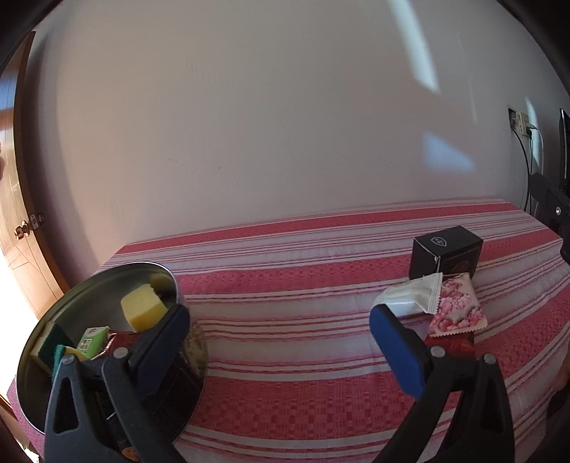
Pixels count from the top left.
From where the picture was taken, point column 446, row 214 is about 37 cm away.
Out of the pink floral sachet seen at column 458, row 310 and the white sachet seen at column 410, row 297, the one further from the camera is the white sachet.
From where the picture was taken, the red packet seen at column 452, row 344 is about 11 cm away.
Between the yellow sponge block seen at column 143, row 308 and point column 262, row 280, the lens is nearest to the yellow sponge block seen at column 143, row 308.
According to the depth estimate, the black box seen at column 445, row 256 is 17 cm from the camera.
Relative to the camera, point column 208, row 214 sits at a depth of 50 cm.
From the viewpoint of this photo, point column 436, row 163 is 40 cm away.
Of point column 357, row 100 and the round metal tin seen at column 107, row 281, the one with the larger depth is point column 357, row 100.
